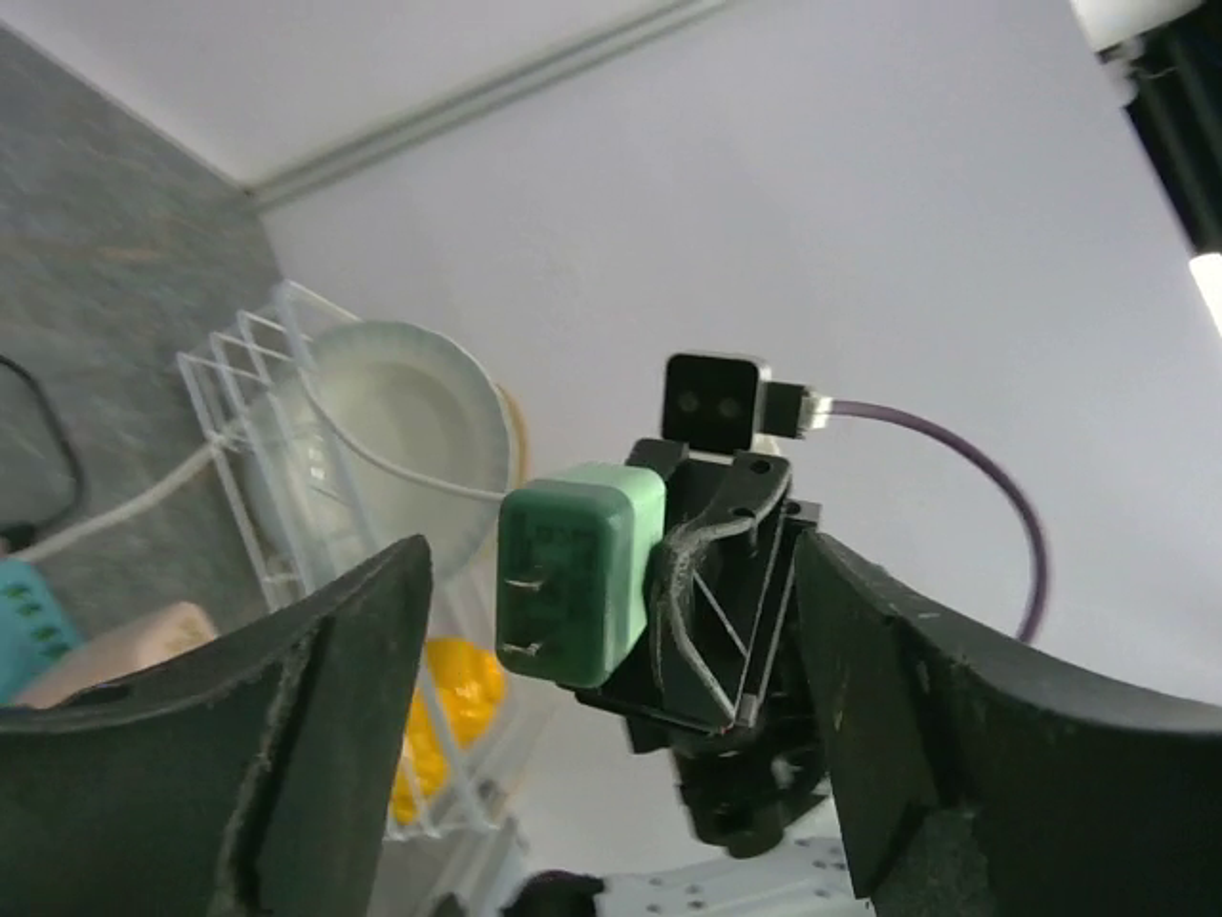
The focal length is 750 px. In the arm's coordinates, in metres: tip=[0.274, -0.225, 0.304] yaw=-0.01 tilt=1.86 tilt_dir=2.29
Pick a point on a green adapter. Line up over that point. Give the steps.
Green adapter: pixel (579, 530)
Spot straight below the gripper: (606, 557)
Error right in the image ≈ -0.007 m
Error up in the image ≈ 0.003 m
Image right, in the arm's axes = (cos(yaw), sin(yaw)) = (cos(-0.01), sin(-0.01)) = (1.000, -0.010)
Image up, in the arm's axes = (-sin(yaw), cos(yaw)) = (0.010, 1.000)
Move = error right * image right + error up * image up = -0.007 * (1.000, -0.010) + 0.003 * (0.010, 1.000) = (-0.007, 0.003) m
Target = tip + move = (0.274, -0.225) + (-0.007, 0.003) = (0.267, -0.222) m
Distance to move = sqrt((-0.007)^2 + 0.003^2) = 0.008 m
Lined up to begin with (within 0.02 m)? 0.008 < 0.02, so yes
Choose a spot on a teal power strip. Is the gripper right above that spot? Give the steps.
Teal power strip: pixel (35, 631)
Spot straight below the gripper: (606, 557)
Error right in the image ≈ -0.039 m
Error up in the image ≈ 0.165 m, after correcting for the viewing angle (in raw pixels, the point is below the landing spot)
Image right, in the arm's axes = (cos(yaw), sin(yaw)) = (cos(-0.01), sin(-0.01)) = (1.000, -0.010)
Image up, in the arm's axes = (-sin(yaw), cos(yaw)) = (0.010, 1.000)
Move = error right * image right + error up * image up = -0.039 * (1.000, -0.010) + 0.165 * (0.010, 1.000) = (-0.037, 0.165) m
Target = tip + move = (0.274, -0.225) + (-0.037, 0.165) = (0.237, -0.060) m
Distance to move = sqrt((-0.037)^2 + 0.165^2) = 0.169 m
Lined up (within 0.02 m)? 0.169 >= 0.02, so no
